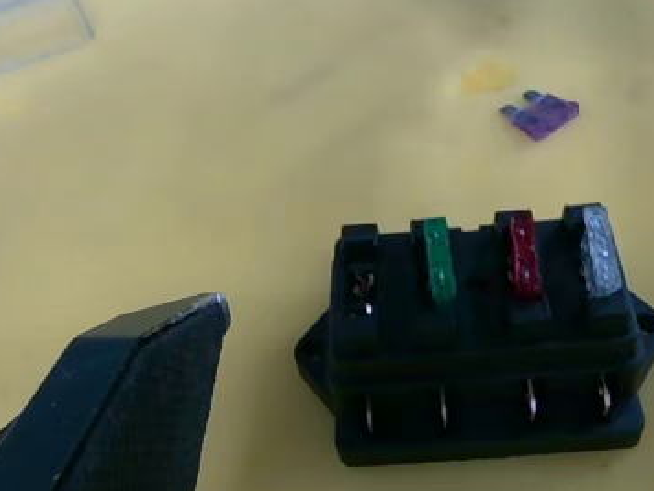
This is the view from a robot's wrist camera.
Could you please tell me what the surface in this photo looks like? It is a smooth, pale yellow surface with a few faint marks and shadows.
Please compare point <517, 100> and point <495, 361> and say which is nearer to the camera. Point <495, 361>
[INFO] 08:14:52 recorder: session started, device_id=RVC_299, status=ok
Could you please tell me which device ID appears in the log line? The device ID is RVC_299.
So how far away from us is point <432, 87> in this picture? 0.230 meters
which one is more distant the black fuse box at <487, 326> or point <362, 78> Point <362, 78>
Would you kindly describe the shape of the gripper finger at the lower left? It is an angular wedge that narrows to a blunt tip.
Does point <620, 295> sit beyond the 0.2 meters mark from the camera? Answer yes or no. No
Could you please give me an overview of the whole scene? A black fuse holder with green, red and clear or greyish fuses in it sits at the lower right, and its leftmost slot is empty. A loose purple fuse lies above it, and a dark gripper finger reaches in from the lower left. Part of a clear, transparent object can be seen in the top left corner.
